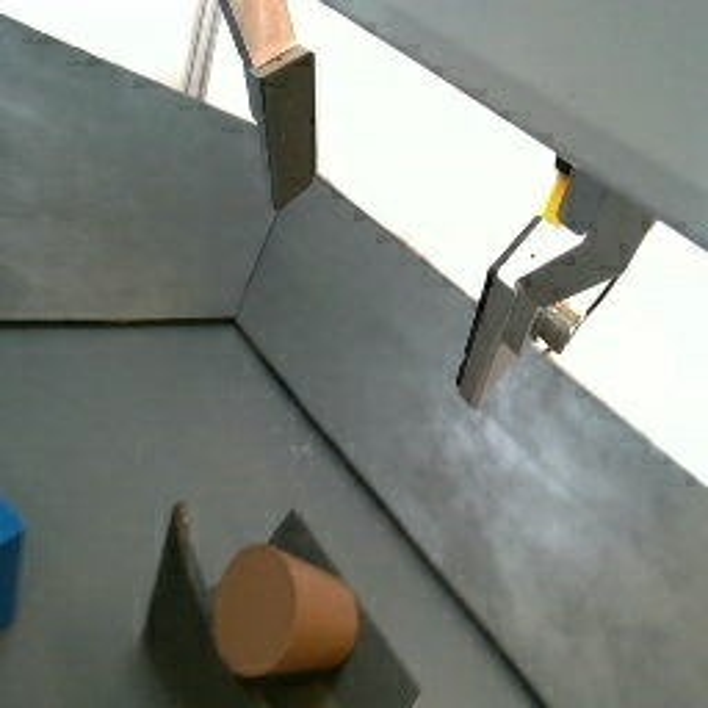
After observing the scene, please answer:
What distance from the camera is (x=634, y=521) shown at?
1.197 ft

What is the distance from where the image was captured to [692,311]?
0.408 m

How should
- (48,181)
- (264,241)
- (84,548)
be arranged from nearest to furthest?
(84,548) < (48,181) < (264,241)

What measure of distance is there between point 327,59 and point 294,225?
0.908 ft

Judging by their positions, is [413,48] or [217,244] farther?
[217,244]

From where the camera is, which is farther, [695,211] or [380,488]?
[380,488]

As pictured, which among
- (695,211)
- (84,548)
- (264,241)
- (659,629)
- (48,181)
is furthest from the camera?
(264,241)

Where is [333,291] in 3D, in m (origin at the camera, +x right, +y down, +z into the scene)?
(-0.015, -0.059, 0.526)

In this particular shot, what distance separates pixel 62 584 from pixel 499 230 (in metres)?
0.552

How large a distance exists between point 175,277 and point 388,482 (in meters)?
0.284

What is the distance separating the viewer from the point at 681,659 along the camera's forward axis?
32.1 cm

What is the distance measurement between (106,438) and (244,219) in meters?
0.298

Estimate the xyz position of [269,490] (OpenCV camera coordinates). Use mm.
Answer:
(-64, 85, 366)

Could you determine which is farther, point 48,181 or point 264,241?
point 264,241

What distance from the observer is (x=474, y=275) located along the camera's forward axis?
59.8 cm

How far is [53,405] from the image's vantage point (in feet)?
1.074

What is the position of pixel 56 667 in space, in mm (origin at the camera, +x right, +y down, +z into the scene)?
(-144, 116, 213)

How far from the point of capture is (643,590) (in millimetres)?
342

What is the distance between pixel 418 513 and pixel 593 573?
0.146 meters

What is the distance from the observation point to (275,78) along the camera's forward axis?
12.5 centimetres

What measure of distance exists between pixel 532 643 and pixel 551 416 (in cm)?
15.6

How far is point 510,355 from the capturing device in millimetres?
123

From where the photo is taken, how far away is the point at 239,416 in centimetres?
41.9
